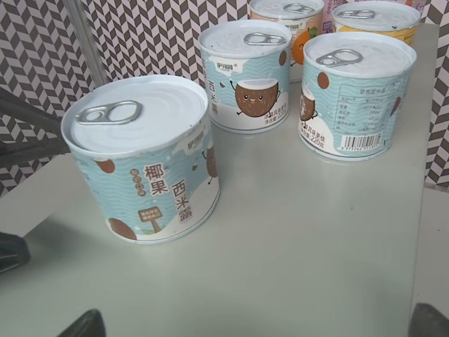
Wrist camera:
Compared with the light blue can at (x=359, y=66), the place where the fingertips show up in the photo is lower.
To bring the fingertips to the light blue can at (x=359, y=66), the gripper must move 7.3 centimeters right, 5.1 centimeters up and 13.5 centimeters forward.
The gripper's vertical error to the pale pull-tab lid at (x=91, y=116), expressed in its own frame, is 3.5 centimeters up.
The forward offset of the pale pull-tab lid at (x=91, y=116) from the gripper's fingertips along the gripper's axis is 9.1 centimeters.
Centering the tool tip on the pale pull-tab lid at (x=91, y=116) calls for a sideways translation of 8.2 centimeters left.
